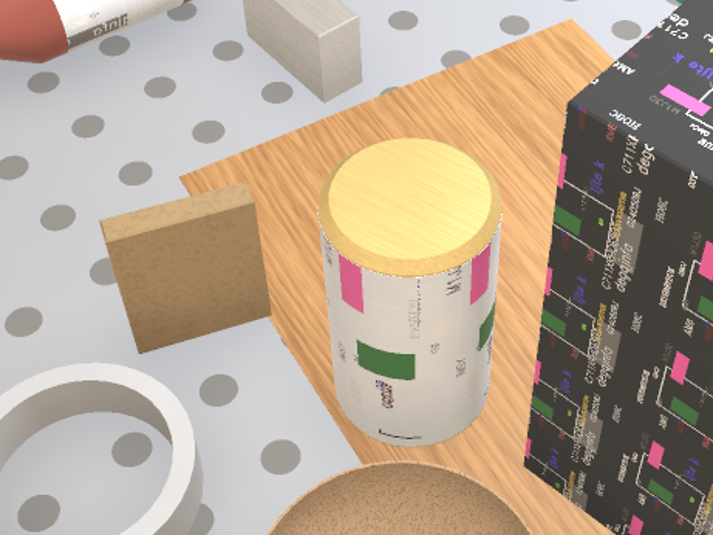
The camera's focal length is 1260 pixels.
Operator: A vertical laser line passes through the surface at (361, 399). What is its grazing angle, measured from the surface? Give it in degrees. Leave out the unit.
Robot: 0
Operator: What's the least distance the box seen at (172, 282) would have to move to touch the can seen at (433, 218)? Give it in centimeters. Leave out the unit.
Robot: 4.0
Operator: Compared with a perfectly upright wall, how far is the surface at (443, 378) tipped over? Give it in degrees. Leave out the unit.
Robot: 0
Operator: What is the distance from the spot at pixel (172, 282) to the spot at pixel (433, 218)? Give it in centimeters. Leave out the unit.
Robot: 13.8
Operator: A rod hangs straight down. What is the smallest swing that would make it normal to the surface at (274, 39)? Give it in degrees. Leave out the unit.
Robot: 90
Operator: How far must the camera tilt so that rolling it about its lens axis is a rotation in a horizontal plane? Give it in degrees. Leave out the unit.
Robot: 39
